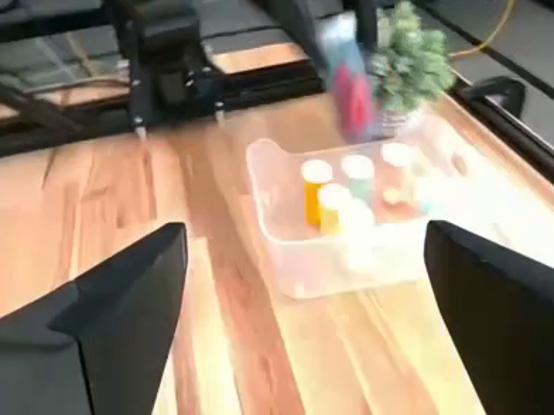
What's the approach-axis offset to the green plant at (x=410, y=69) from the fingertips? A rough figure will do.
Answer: Roughly 39 cm.
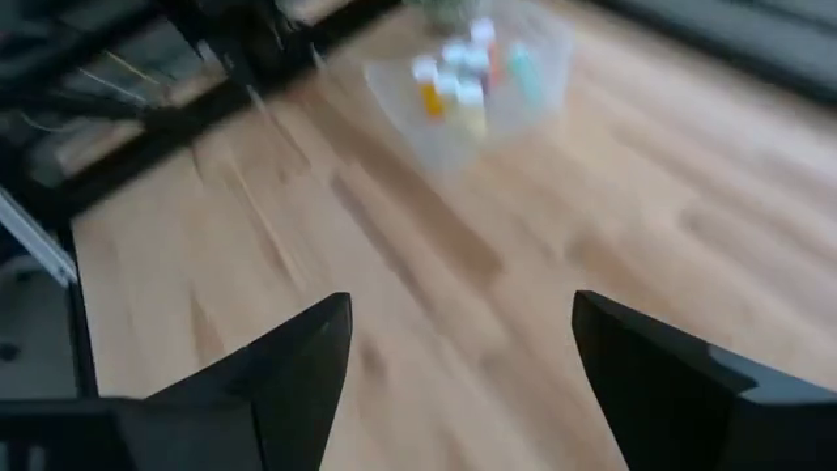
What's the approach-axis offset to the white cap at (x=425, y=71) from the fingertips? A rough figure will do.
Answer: Roughly 40 cm.
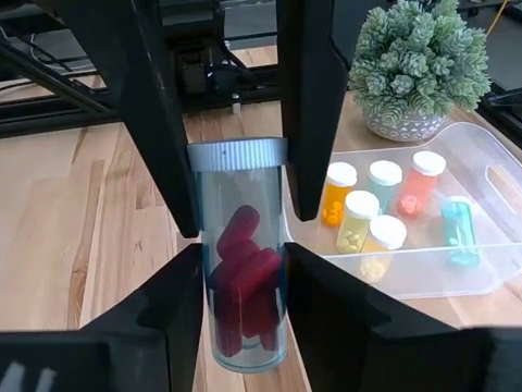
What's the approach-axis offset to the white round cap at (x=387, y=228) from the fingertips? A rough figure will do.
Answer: Roughly 14 cm.
